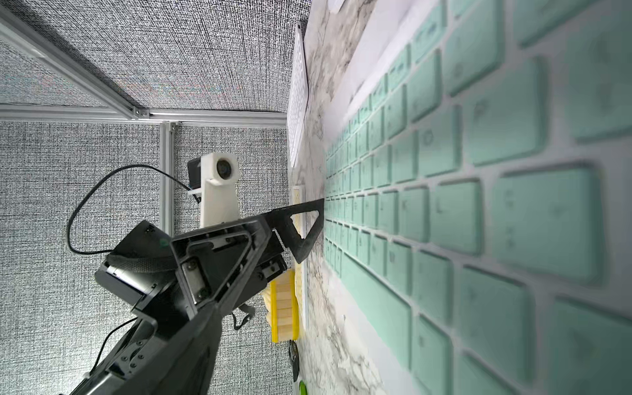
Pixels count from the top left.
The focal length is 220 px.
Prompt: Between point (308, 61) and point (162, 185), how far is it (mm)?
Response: 644 mm.

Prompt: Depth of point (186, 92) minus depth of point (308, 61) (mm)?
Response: 295 mm.

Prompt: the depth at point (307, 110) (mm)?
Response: 344 mm.

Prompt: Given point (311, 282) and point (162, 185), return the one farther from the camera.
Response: Point (162, 185).

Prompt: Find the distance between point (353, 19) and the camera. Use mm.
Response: 166 mm.

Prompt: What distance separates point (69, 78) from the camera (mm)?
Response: 497 mm.

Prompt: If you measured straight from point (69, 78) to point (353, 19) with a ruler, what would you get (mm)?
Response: 673 mm.

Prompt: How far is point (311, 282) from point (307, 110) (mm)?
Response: 255 mm.

